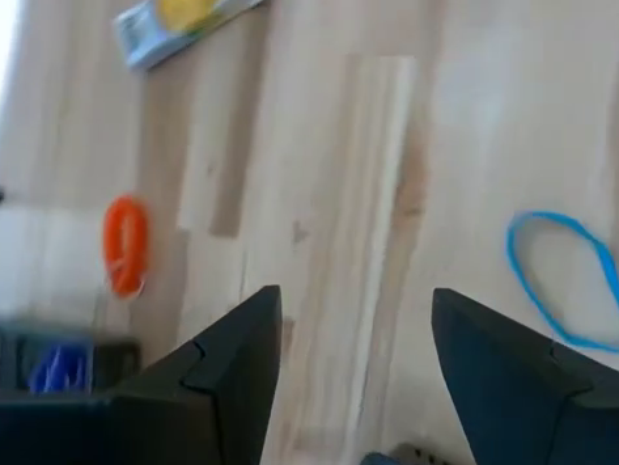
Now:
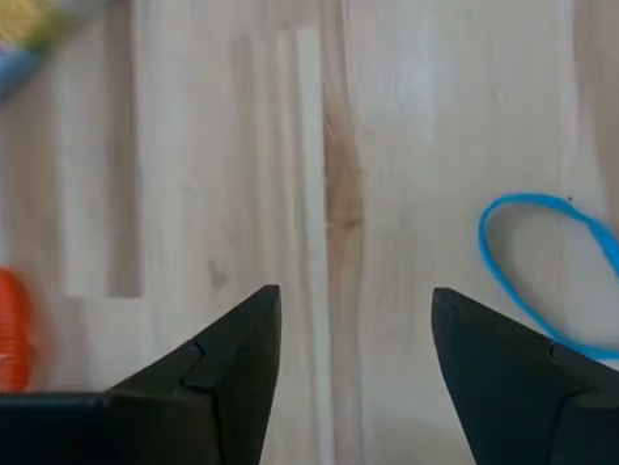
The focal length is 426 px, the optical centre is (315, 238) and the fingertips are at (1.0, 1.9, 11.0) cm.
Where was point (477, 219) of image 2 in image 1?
[508, 225]
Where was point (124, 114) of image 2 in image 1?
[249, 95]
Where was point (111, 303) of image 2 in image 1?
[211, 239]
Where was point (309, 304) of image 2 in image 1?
[367, 268]
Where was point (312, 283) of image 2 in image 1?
[372, 252]
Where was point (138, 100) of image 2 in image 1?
[262, 86]
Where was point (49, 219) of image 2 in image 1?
[174, 166]
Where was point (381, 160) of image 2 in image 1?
[445, 167]
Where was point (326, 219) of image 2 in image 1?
[393, 205]
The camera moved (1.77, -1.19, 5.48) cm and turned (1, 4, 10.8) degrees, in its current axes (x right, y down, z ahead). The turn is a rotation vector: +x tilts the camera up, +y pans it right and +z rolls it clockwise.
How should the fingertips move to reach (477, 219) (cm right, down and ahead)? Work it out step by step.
Match in image 1: (508, 225)
Lens distortion: small
With the camera's turn undone = (508, 225) rotated by (-1, -4, -10.8) degrees = (468, 201)
Shift in y = 201 - 219 = -18 px
Pixels from centre = 201 - 238 = -37 px
Depth = (focal length * move down - pixels from centre * move ahead) / shift = (426 * (-1.19) - (-37) * 5.48) / (-18) = (-506.94 - (-202.76)) / (-18) = -304.18 / (-18) = 16.9 cm
Right of the camera = (x - centre x) * depth / focal length = (477 - 315) * 16.9 / 426 = 6.4 cm
Down from the camera = (y - centre y) * depth / focal length = (219 - 238) * 16.9 / 426 = -0.8 cm
From the fingertips = (right, down, depth) - fingertips = (6.4, -0.8, 16.9) - (1.0, 1.9, 11.0) = (5.4, -2.7, 5.9) cm
Would closing now pinch that exact spot? no
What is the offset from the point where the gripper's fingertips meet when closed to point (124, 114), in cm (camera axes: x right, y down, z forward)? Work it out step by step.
Match in image 1: (249, 95)
Lens distortion: small
With the camera's turn undone = (249, 95) rotated by (-1, -4, -10.8) degrees = (193, 119)
Shift in x = 193 - 124 = 69 px
Pixels from centre = 193 - 315 = -122 px
Depth = (focal length * move right - pixels from centre * move ahead) / shift = (426 * 1.77 - (-122) * 5.48) / 69 = (754.02 - (-668.56)) / 69 = 1422.58 / 69 = 20.6 cm
Right of the camera = (x - centre x) * depth / focal length = (124 - 315) * 20.6 / 426 = -9.2 cm
Down from the camera = (y - centre y) * depth / focal length = (114 - 238) * 20.6 / 426 = -6.0 cm
From the fingertips = (right, down, depth) - fingertips = (-9.2, -6.0, 20.6) - (1.0, 1.9, 11.0) = (-10.2, -7.9, 9.6) cm
Would closing now pinch that exact spot? no
